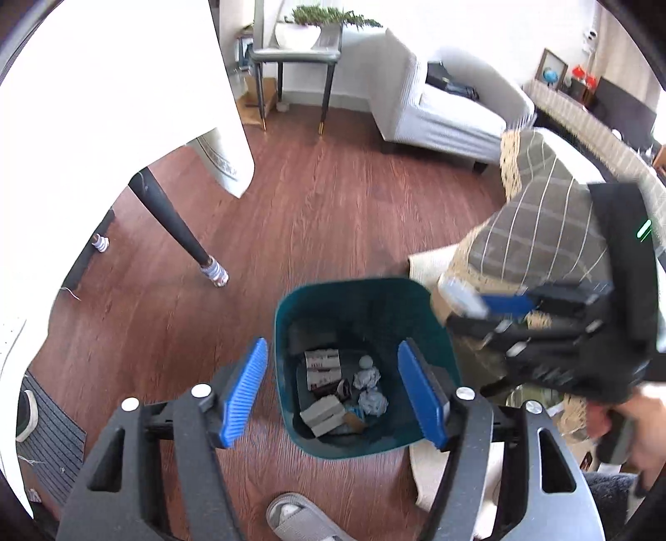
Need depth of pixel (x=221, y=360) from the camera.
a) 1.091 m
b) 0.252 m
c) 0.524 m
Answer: c
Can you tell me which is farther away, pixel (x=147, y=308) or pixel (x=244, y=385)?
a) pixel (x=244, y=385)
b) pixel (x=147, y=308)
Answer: b
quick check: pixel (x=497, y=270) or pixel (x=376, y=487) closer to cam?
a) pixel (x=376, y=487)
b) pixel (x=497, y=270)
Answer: b
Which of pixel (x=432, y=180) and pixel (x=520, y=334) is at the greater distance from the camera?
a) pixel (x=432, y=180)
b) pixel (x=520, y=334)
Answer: a
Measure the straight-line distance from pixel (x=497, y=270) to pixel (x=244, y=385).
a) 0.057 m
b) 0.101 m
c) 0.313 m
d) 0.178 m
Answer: c
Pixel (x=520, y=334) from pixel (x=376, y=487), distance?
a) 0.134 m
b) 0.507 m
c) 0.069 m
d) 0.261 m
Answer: b
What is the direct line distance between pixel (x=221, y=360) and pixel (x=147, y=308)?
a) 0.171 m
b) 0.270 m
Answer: b
